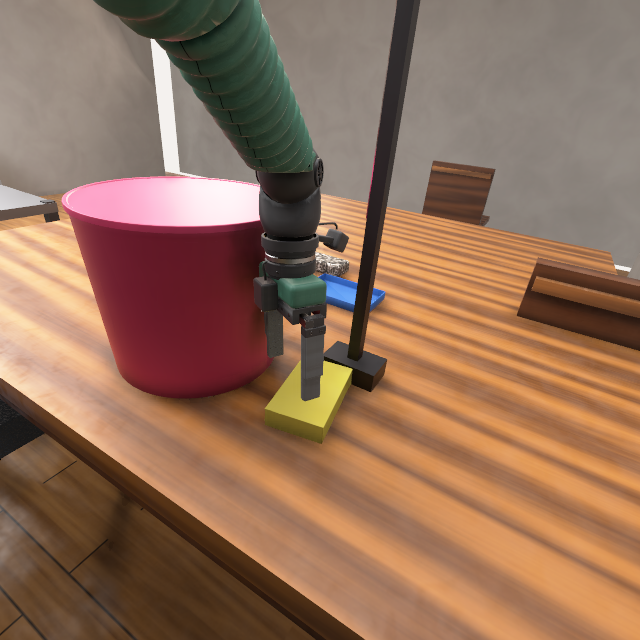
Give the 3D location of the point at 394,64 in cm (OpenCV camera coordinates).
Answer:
(8.9, -30.6, 45.7)

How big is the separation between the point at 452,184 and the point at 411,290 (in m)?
2.013

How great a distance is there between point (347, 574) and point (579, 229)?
445.5cm

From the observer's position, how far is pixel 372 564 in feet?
1.320

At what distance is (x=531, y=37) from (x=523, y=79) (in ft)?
1.062

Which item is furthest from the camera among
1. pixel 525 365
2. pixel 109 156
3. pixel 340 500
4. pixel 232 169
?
pixel 232 169

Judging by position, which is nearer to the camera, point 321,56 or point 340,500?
point 340,500

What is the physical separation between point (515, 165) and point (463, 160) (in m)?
0.519

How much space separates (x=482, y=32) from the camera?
3624 millimetres

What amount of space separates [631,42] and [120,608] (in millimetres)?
4838

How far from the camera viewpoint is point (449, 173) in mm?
2692

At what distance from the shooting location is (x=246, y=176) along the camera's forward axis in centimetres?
565.2

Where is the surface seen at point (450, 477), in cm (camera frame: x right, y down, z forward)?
(17.3, 20.9, 50.8)

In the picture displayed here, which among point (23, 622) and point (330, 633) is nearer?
point (330, 633)

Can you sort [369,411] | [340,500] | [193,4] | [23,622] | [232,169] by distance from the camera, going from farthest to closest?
[232,169] → [23,622] → [369,411] → [340,500] → [193,4]

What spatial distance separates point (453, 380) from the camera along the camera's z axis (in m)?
0.696

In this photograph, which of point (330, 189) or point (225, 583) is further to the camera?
point (330, 189)

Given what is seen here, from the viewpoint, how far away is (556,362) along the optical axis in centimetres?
77.8

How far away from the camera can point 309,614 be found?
0.381 metres

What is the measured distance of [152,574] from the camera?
1031 millimetres

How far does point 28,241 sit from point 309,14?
462.7cm

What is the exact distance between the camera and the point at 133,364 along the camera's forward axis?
57.6cm

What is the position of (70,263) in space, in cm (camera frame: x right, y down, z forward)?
(-65.9, -14.9, 101.0)
